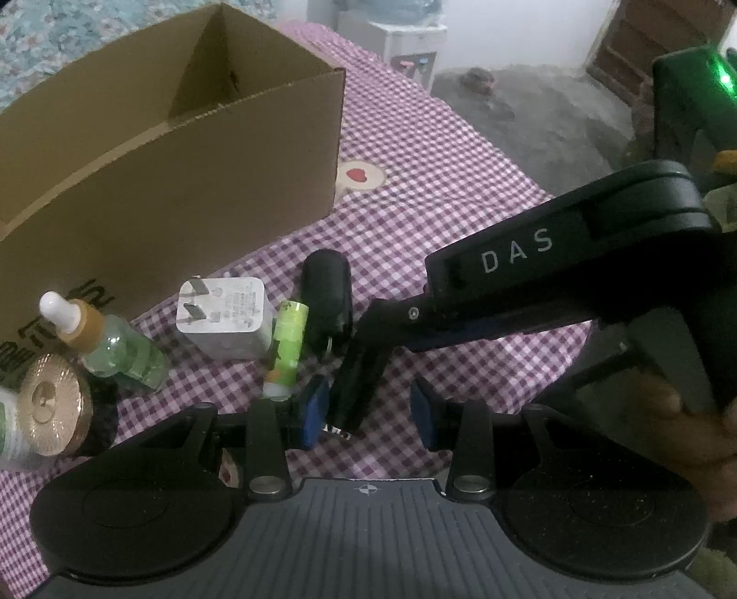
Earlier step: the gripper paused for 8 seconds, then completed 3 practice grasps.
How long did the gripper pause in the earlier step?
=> 8 seconds
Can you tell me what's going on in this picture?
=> A black gripper is over a table with a checked cloth, where a cardboard box, a charger, a dropper bottle, a jar and a few other small items sit, and a hand is visible at the right.
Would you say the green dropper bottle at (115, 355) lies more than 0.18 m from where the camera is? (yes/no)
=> No.
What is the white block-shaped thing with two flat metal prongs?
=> A plug-in charger
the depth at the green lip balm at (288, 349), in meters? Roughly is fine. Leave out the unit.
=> 0.17
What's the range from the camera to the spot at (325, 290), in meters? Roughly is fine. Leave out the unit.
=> 0.19
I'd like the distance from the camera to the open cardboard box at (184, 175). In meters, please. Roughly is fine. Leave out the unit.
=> 0.13
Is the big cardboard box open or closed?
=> The cardboard box is open at the top.
